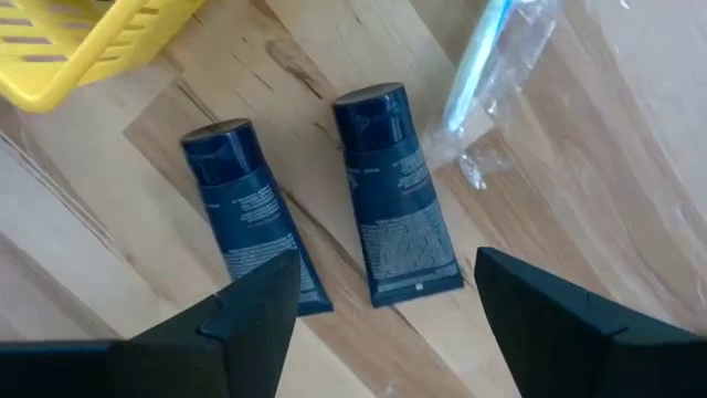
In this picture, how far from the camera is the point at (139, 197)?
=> Approximately 17.1 centimeters.
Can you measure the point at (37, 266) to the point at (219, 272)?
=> Approximately 9.9 centimeters.
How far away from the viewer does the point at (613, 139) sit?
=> Approximately 15.5 centimeters.
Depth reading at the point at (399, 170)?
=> Approximately 13.8 centimeters.
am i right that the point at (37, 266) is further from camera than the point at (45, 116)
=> Yes.
